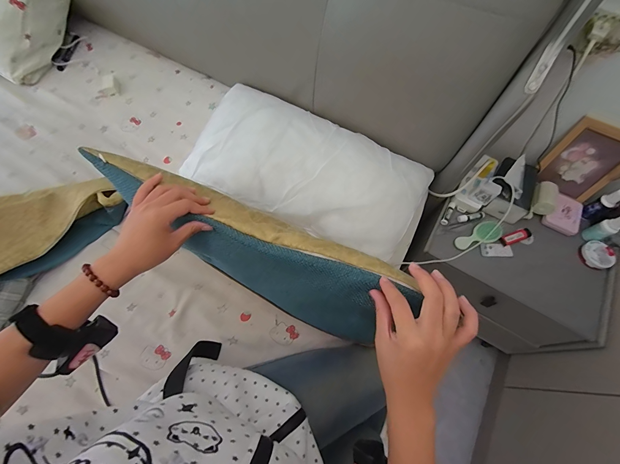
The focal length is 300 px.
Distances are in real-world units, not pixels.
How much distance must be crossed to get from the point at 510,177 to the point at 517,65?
309 mm

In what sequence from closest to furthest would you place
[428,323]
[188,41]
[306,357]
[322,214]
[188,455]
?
[188,455], [428,323], [306,357], [322,214], [188,41]

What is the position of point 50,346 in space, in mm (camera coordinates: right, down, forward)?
(-281, 125, 324)

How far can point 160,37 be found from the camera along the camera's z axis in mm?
854

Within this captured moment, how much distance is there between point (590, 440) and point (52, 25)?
163.8 centimetres

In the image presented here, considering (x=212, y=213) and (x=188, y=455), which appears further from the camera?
(x=212, y=213)

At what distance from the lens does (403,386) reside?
0.983ft

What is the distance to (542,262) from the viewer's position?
2.426 ft

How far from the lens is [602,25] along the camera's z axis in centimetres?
51.8

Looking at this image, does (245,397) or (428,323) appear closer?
(428,323)

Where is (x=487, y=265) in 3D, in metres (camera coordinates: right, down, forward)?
(0.430, 0.080, 0.725)

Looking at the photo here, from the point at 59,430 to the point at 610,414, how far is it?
904 millimetres

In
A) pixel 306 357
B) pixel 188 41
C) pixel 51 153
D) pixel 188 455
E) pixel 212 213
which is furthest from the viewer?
pixel 188 41

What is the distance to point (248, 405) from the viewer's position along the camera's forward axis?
1.418 ft

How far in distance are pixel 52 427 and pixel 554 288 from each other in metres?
0.922

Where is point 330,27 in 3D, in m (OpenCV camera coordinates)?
(0.039, -0.388, 0.567)

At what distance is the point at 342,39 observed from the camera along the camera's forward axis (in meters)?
0.581

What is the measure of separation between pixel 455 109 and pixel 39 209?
2.910 ft

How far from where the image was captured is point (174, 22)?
2.615 ft

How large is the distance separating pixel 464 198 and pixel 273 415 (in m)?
0.659

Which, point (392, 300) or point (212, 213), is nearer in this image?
point (392, 300)

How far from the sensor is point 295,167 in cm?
65.5

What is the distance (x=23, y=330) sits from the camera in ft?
1.012
